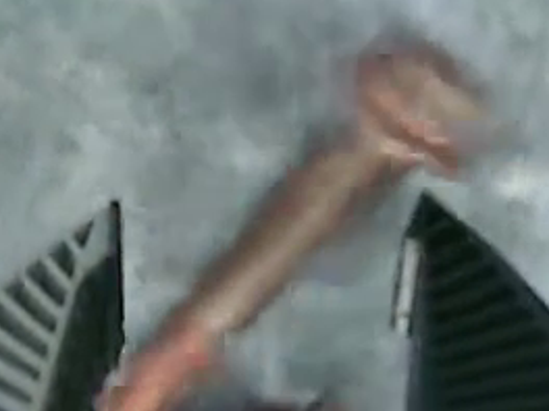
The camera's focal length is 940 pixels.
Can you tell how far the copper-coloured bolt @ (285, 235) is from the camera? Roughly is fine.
5 in.
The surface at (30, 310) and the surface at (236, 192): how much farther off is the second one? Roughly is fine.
1 in.
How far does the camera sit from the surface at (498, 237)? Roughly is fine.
5 in.
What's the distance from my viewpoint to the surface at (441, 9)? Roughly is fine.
5 in.
